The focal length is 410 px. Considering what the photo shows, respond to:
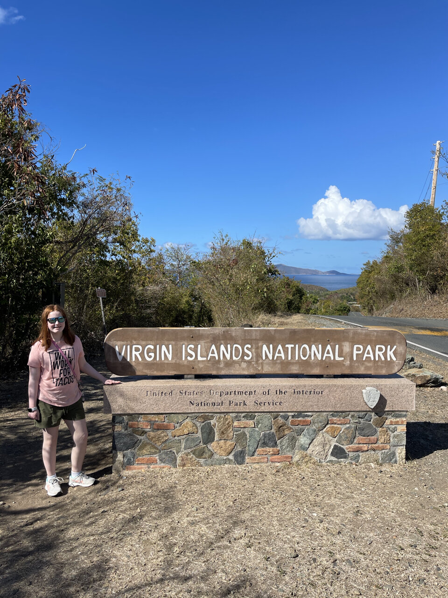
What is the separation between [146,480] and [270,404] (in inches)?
52.6

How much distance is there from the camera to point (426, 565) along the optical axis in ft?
8.63

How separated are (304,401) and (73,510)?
2.21 meters

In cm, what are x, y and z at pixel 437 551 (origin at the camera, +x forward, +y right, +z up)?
(277, 145, -170)

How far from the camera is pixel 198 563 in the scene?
263 cm

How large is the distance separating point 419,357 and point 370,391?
5.80 m

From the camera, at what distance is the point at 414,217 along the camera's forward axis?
66.6ft

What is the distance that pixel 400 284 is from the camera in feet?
73.0

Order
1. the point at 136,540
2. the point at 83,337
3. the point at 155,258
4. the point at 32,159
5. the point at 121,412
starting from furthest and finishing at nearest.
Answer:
the point at 155,258, the point at 83,337, the point at 32,159, the point at 121,412, the point at 136,540

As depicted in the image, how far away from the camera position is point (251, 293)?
1341 cm

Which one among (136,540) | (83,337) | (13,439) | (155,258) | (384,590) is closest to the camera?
(384,590)

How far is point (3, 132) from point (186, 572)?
271 inches

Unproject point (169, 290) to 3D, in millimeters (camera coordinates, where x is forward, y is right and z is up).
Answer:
(15336, -2036, 306)

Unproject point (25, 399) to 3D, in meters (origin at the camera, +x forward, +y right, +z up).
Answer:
(6.45, -3.13, -1.58)

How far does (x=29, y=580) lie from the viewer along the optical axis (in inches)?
97.9

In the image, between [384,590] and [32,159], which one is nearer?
[384,590]

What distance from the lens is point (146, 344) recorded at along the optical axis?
394 centimetres

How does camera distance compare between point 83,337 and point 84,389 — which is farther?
point 83,337

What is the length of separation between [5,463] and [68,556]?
196 cm

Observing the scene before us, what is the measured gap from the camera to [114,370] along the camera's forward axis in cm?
392

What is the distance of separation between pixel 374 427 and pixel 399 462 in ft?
1.43

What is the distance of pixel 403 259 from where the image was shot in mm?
21750

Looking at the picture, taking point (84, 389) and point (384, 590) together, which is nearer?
point (384, 590)
